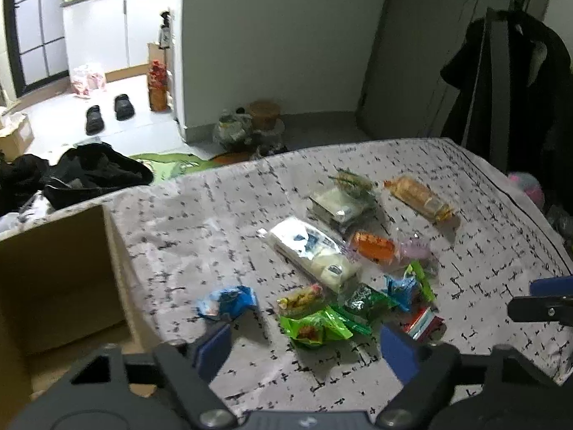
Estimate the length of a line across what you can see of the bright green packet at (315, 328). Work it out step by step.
True span ≈ 3.1 cm
Edges: (312, 313), (320, 346)
Span in pixels = √((320 − 312)² + (346 − 313)²) = 34 px
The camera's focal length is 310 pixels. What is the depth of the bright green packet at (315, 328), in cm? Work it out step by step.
Distance from the camera = focal length × true span / span in pixels = 310 × 3.1 / 34 = 28.3 cm
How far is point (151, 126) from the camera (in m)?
1.335
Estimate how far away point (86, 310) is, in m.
0.265
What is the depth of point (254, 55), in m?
1.111
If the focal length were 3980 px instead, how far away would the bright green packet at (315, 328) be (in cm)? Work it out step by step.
Distance from the camera = focal length × true span / span in pixels = 3980 × 3.1 / 34 = 362.9 cm
